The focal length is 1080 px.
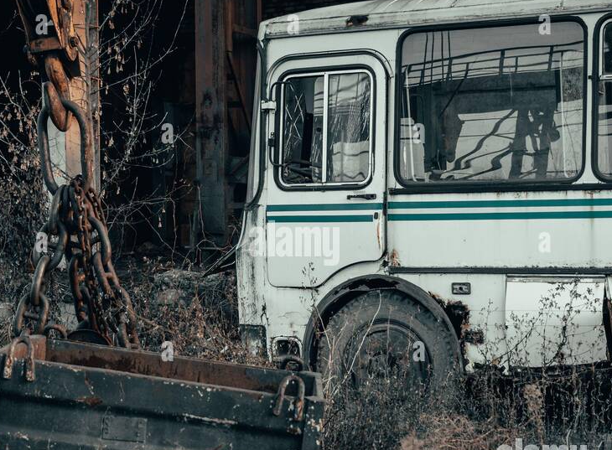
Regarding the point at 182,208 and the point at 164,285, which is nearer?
the point at 164,285

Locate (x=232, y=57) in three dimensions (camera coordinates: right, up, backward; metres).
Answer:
(-0.84, 1.91, -12.41)

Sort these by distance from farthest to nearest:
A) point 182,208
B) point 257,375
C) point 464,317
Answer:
point 182,208 > point 464,317 > point 257,375

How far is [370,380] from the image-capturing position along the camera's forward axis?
23.9ft

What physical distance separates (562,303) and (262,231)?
8.02 feet

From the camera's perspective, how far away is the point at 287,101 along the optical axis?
8.67 metres

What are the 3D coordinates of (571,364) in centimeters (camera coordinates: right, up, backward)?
(186, -98, -754)

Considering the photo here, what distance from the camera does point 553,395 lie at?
26.3 ft

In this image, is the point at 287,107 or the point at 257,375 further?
the point at 287,107

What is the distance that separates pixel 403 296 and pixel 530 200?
1.19m

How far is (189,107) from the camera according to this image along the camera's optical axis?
705 inches

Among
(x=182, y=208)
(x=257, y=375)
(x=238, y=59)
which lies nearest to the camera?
(x=257, y=375)

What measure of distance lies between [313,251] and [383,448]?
2742 mm

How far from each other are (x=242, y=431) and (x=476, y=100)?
14.0ft

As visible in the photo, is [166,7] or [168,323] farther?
[166,7]

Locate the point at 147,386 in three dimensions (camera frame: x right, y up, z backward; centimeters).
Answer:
(-68, -69, -457)

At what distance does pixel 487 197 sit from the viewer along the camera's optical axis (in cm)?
801

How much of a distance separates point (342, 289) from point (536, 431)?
2.55 meters

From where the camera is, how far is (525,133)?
315 inches

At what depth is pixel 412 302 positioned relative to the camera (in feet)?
26.8

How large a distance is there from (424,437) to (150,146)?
13.4 metres

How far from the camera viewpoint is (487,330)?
786cm

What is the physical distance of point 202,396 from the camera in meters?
4.60
